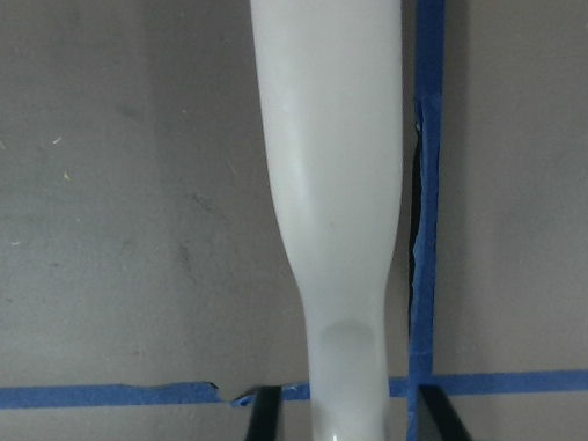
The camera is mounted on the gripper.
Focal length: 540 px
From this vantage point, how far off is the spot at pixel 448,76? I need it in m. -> Roughly 0.190 meters.
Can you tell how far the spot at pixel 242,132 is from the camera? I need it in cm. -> Roughly 19.6 centimeters.
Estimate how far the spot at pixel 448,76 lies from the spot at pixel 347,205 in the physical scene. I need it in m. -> Roughly 0.074 meters.
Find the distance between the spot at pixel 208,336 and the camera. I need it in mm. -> Roughly 217 millimeters.
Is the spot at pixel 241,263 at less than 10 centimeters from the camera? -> No.
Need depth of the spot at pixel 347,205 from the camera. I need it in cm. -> Roughly 14.8 centimeters.
